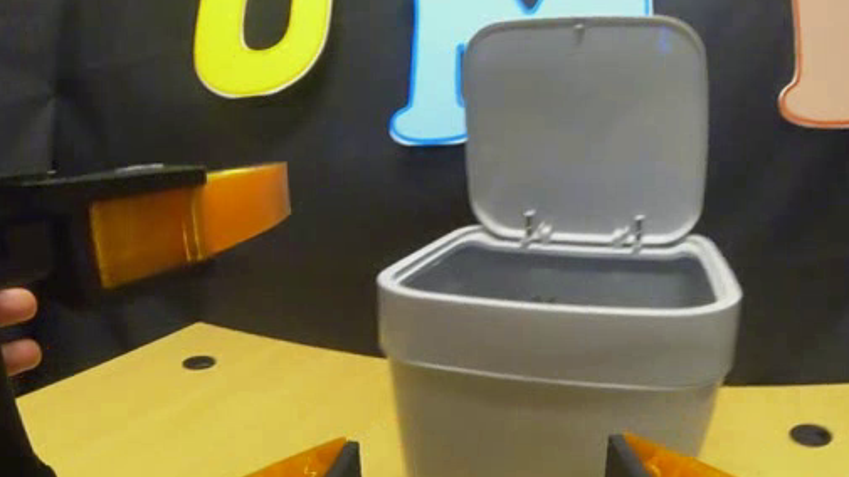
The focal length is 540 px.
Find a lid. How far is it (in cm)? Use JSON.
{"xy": [585, 86], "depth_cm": 38.9}
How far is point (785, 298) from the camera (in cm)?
60.7
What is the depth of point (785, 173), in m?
0.57
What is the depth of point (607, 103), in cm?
38.8
